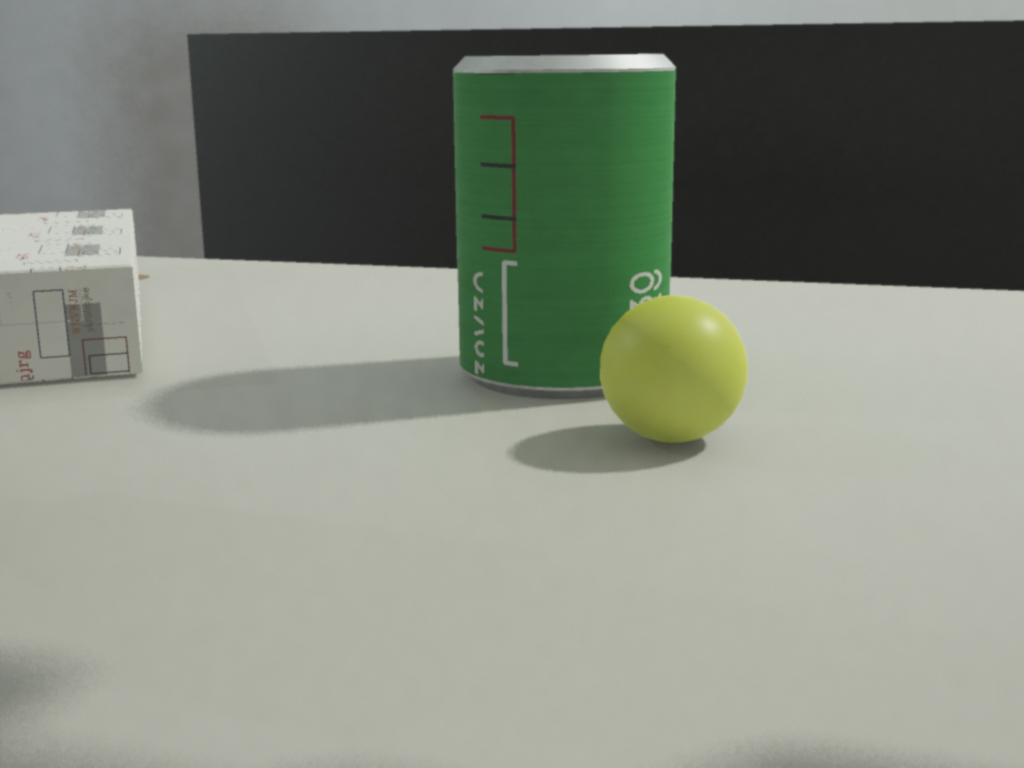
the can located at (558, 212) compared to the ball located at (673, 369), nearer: the ball
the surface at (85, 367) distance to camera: 42.6 cm
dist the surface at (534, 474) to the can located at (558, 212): 9.4 cm
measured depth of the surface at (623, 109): 37.6 cm
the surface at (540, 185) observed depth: 37.9 cm
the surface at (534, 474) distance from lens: 32.9 cm
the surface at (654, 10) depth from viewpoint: 271.7 cm
